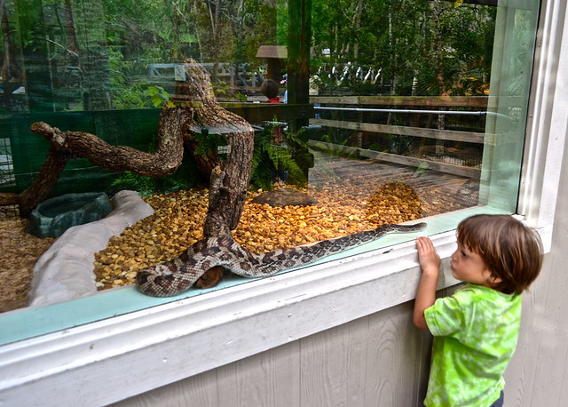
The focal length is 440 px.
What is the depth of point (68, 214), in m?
1.99
